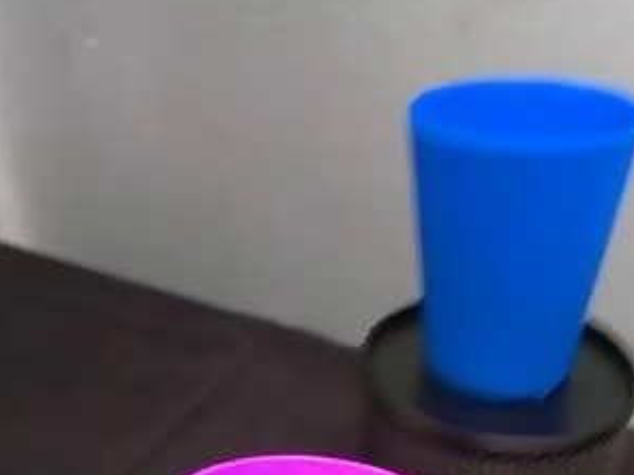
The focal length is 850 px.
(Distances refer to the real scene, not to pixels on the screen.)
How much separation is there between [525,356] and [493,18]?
45.5 centimetres

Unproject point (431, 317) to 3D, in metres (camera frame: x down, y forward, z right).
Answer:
(0.024, 0.257, 0.034)

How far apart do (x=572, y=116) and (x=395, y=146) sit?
18.58 inches

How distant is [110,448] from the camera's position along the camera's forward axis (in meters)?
0.376

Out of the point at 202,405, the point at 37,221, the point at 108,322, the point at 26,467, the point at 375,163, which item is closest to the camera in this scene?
the point at 26,467

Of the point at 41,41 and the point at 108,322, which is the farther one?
the point at 41,41

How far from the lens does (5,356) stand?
17.51 inches

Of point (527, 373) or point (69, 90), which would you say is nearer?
point (527, 373)

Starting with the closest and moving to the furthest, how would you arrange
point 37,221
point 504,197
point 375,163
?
point 504,197
point 375,163
point 37,221

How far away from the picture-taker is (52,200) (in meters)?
0.976

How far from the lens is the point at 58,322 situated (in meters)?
0.477

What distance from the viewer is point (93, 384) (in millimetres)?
422

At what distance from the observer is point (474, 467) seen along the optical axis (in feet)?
0.776

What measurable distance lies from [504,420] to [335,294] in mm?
581

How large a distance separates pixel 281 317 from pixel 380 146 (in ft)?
0.746

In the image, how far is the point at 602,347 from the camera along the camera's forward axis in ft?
0.917

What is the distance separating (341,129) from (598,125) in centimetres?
50.4

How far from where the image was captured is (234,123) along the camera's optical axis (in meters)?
0.801

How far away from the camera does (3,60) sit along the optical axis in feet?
3.025

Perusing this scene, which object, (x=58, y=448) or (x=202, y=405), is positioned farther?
(x=202, y=405)

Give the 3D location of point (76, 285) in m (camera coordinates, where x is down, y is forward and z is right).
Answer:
(0.030, 0.517, -0.151)

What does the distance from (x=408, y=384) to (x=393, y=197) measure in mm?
495

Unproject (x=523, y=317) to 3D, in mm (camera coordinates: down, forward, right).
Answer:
(22, 236, 56)
